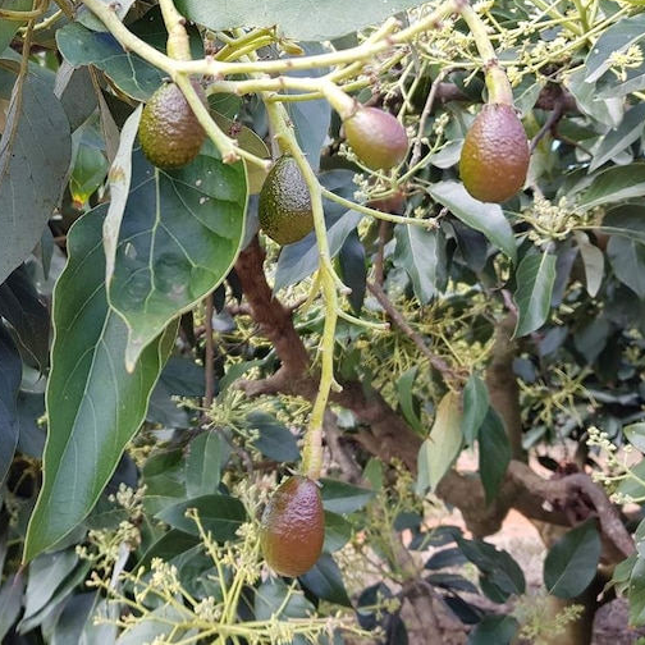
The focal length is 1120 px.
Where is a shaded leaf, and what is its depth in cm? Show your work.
Location: (86, 389)
Edge pixels: (58, 540), (104, 207)
Apparent size = √((104 − 58)² + (540 − 207)²) = 336 px
Physical size ≈ 17.3 cm
Distance from the camera = focal length × physical size / apparent size = 1120 × 17.3 / 336 = 57.7 cm
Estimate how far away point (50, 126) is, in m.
0.74
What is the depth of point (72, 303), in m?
0.58
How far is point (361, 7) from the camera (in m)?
0.59
